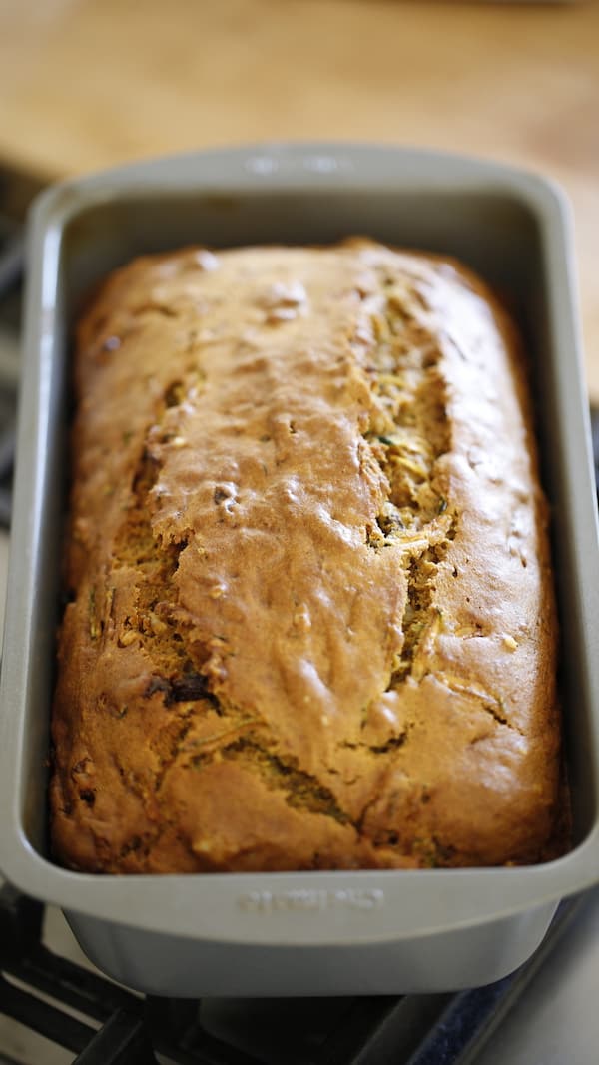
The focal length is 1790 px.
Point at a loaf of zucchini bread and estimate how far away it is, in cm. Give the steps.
Location: (302, 571)
Endpoints: (295, 248), (311, 869)
Span in pixels = √((311 - 295)² + (869 - 248)²) = 621 px
Actual span ≈ 16.0 cm
Depth = focal length · actual span / span in pixels = 1790 · 16.0 / 621 = 46.1 cm
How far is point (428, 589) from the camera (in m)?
0.46
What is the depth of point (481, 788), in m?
0.43
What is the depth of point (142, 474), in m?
0.49
